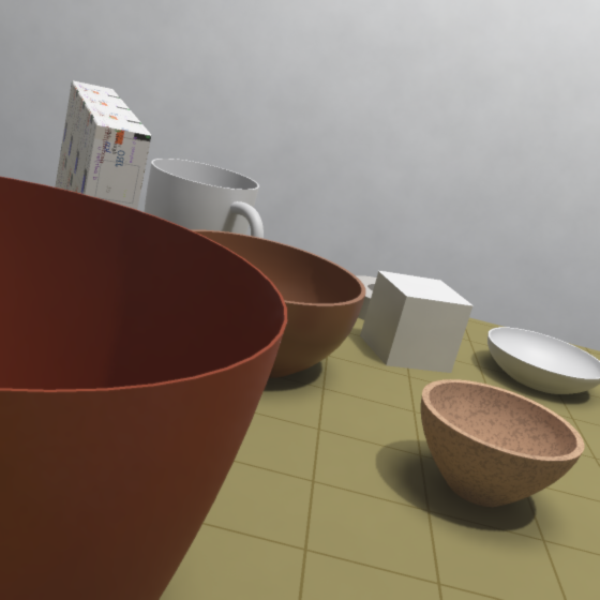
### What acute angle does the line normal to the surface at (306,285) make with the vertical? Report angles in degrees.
78°.

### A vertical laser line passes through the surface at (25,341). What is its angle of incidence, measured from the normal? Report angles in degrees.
78°.

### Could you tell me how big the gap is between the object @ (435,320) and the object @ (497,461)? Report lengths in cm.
11.3 centimetres.

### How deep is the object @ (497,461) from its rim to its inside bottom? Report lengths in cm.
3.9 centimetres.

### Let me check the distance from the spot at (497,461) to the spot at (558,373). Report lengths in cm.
21.4 centimetres.

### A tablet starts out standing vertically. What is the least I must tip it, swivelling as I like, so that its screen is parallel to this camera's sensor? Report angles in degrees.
17°.

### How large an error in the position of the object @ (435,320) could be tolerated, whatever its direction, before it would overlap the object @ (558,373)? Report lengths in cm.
3.3 centimetres.

